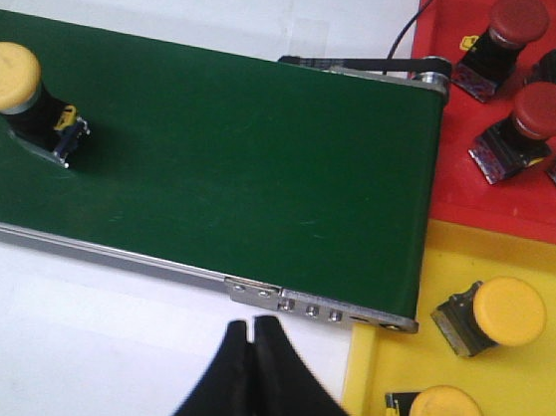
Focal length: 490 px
(1) What vertical offset, in the gripper frame, lies between the yellow tray @ (531, 395) and the gripper's approach axis in centimetres? A rough figure will do. Answer in JSON. Count down as positive.
Solution: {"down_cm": 15}
(2) Report fingertip-to-red tray @ (541, 195) range. (Unit: centimetres) A rough figure will do. Answer in JSON.
Solution: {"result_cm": 33}
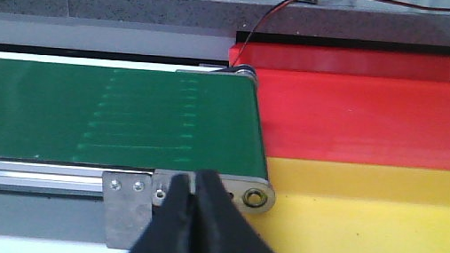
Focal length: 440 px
(3) What vertical offset, in the gripper frame, lies between the yellow tray @ (370, 230) and the gripper's approach axis in centimetres? A rough figure will do. Answer in JSON. Positive means down.
Solution: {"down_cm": 15}
(4) Report fingertip-to-red tray @ (354, 106) range. (Unit: centimetres) A rough figure will do. Answer in JSON.
Solution: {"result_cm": 44}
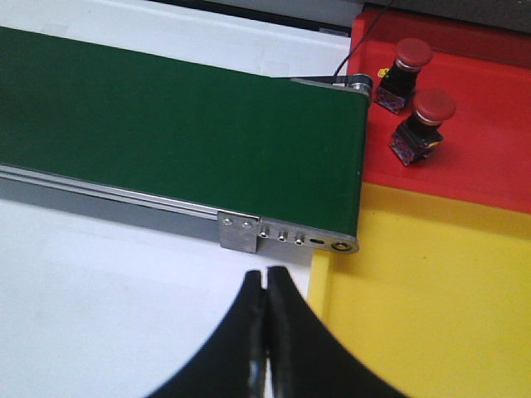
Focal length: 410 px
(5) Report fingertip-to-yellow tray @ (415, 299) range. (Unit: centimetres) A rough figure will do. Answer in JSON.
Solution: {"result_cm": 28}
